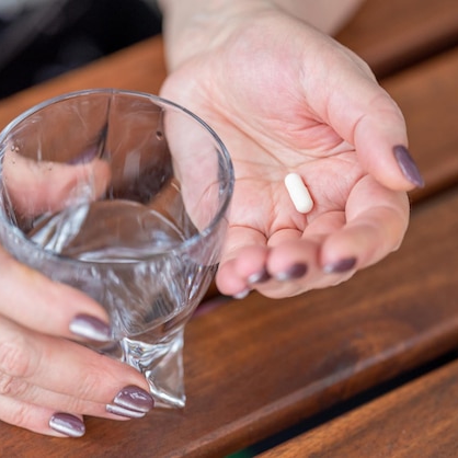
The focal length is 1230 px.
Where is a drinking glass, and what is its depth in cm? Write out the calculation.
Position in the image: (116, 214)
Edge pixels: (57, 98), (184, 402)
Size in pixels = √((184 - 57)² + (402 - 98)²) = 329 px
Actual size ≈ 10.8 cm
Depth = focal length · actual size / size in pixels = 1230 · 10.8 / 329 = 40.4 cm
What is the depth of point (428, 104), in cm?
50.3
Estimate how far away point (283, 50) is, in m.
0.412
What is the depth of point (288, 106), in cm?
41.3
